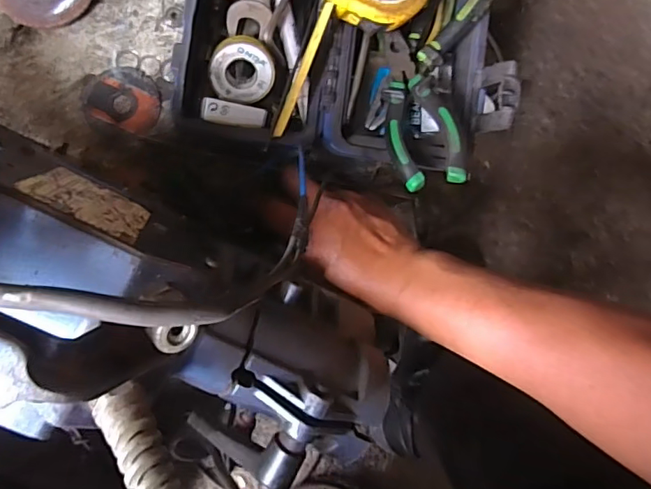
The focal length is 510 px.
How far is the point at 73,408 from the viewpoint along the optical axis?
0.840ft

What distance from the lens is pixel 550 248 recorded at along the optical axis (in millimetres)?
834

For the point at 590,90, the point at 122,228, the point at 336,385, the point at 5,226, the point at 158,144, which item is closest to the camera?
the point at 5,226

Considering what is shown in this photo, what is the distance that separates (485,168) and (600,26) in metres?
0.311

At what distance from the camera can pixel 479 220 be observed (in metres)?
0.807

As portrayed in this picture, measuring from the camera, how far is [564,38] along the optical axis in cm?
82.3

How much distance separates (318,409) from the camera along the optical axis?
0.300 m

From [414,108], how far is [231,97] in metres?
0.151

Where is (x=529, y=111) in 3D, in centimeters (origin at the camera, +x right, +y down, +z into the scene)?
(30.2, -20.5, 80.4)

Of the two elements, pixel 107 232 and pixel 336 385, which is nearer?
pixel 107 232

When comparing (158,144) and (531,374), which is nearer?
(531,374)

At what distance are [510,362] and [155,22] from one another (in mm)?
387

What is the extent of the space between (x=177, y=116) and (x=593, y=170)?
2.286 feet

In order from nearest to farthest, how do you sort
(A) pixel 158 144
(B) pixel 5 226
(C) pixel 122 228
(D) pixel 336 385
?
1. (B) pixel 5 226
2. (C) pixel 122 228
3. (D) pixel 336 385
4. (A) pixel 158 144

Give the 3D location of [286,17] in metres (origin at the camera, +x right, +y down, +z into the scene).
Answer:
(-0.033, -0.192, 0.412)

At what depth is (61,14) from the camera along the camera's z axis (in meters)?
0.401

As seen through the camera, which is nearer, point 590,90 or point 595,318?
point 595,318

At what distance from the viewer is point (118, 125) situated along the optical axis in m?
0.423

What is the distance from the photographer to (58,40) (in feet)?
1.348

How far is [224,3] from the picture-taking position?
1.282 feet

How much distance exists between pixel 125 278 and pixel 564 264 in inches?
29.33

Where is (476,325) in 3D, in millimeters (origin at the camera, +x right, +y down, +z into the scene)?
(95, 50, 362)

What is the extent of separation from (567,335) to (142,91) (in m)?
0.365
